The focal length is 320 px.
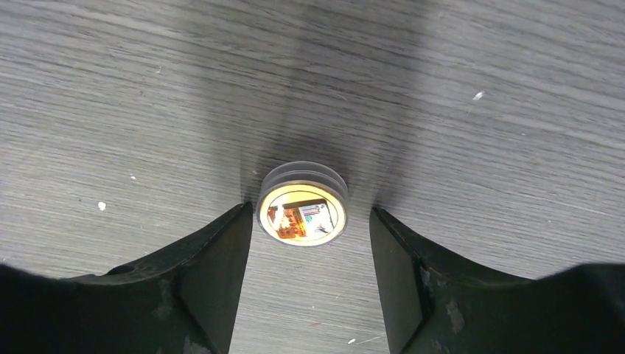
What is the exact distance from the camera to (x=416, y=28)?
0.100m

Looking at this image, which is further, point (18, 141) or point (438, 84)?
point (18, 141)

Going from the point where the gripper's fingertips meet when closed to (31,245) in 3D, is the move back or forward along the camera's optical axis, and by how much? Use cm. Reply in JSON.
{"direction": "forward", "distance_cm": 2.8}

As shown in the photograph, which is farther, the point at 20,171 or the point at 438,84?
the point at 20,171

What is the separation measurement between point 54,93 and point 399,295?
0.142 m

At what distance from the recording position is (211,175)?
14.1 centimetres

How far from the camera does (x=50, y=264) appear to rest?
7.45 inches

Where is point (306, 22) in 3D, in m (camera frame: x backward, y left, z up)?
(-0.100, 0.003, 0.049)

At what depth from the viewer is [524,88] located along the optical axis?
110mm

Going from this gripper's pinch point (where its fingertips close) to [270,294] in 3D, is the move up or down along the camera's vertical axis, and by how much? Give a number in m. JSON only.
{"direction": "down", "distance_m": 0.056}

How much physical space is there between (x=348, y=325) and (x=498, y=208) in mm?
130

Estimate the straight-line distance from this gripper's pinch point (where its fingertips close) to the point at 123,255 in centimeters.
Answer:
11.3

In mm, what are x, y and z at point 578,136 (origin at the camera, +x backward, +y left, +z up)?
(-121, -102, 16)

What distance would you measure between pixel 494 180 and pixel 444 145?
31mm

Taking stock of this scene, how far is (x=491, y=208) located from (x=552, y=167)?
29 millimetres

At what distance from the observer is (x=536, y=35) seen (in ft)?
0.327

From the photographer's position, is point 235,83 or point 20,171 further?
point 20,171

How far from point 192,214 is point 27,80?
0.082 metres

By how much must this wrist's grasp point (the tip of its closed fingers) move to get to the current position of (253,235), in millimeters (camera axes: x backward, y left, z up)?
(-15, 29, -13)

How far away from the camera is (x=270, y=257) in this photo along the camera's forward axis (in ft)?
0.576

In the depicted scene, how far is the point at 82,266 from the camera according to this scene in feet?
0.619

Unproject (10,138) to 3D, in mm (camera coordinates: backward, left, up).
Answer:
(-133, 128, 17)

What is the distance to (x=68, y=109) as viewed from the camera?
0.404ft

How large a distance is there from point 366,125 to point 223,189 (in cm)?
7.1

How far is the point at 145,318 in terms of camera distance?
6.0 centimetres
